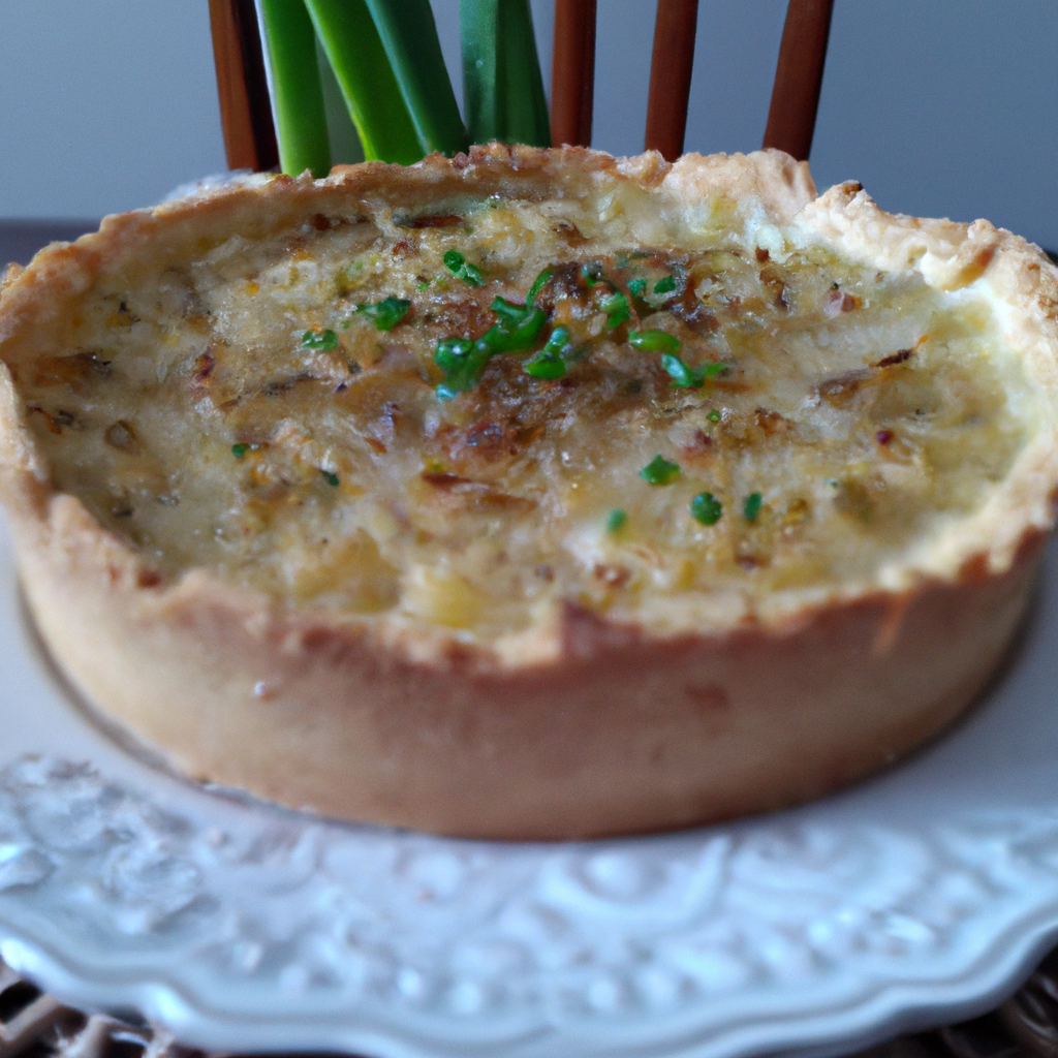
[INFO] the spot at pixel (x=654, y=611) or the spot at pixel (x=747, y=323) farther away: the spot at pixel (x=747, y=323)
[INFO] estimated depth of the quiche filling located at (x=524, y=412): 33.8 centimetres
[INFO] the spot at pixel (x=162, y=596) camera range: 29.6 centimetres
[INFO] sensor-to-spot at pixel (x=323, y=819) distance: 30.2 centimetres
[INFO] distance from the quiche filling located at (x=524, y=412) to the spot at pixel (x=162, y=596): 8.6 centimetres
